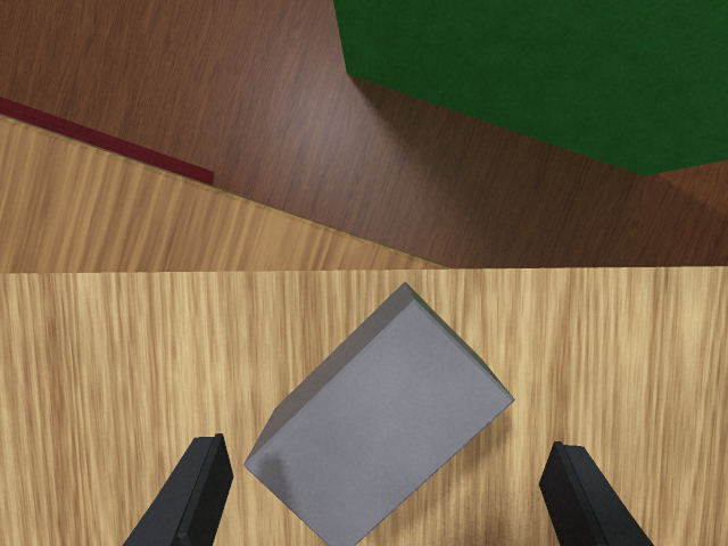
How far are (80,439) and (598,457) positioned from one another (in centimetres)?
22.2

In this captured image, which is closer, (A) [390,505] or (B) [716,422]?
(A) [390,505]

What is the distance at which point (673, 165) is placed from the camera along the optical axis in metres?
0.920

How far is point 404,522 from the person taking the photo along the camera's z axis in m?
0.184

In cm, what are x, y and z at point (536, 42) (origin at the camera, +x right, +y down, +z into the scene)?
(25.6, -34.3, 62.9)

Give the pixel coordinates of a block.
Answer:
(375, 420)

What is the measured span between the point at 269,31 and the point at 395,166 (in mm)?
452

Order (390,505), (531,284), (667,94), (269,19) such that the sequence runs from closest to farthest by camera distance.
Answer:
(390,505) → (531,284) → (667,94) → (269,19)

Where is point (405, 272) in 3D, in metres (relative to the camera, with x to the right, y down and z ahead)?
(0.017, 0.000, 0.172)

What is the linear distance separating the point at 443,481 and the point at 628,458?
0.078 metres

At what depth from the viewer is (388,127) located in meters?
1.056

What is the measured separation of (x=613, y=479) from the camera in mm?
179

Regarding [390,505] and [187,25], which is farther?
[187,25]

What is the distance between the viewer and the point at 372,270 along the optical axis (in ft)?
0.566

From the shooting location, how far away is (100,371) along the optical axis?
18.0 cm

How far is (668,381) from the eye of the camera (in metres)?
0.174

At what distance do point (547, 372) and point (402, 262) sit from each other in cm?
7.6

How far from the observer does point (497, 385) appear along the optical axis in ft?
0.426
